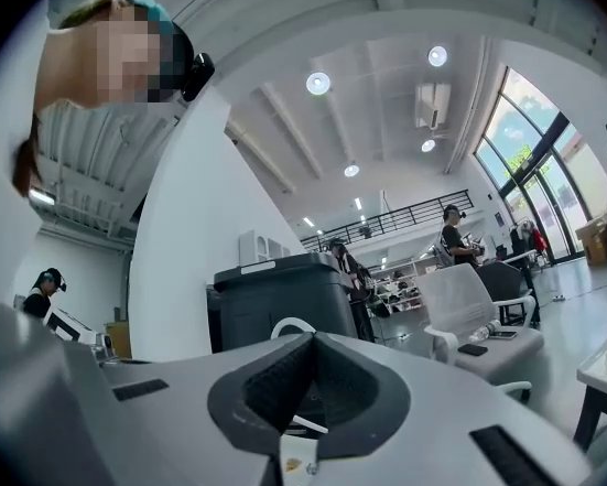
What's the distance from my viewpoint to the spot at (273, 290) (millimetres)? Leave out the unit.
Answer:
575
Give the depth of the spot at (336, 397) relative to the camera. Give it in millimetres. Leave out the unit.
Answer:
72
Quick one: the spot at (260, 367) or the spot at (277, 118), which is farther out from the camera?
Answer:
spot at (277, 118)
Which sits closer to the camera, the spot at (273, 360) or the spot at (467, 268), in this frame?
Answer:
spot at (273, 360)
What's the range from the camera to the spot at (374, 194) (millimetres)? Leave out the unit.
Answer:
5530
So how far is the spot at (277, 118) from the spot at (374, 194) (millimetres)? Leave out the unit.
Answer:
3962
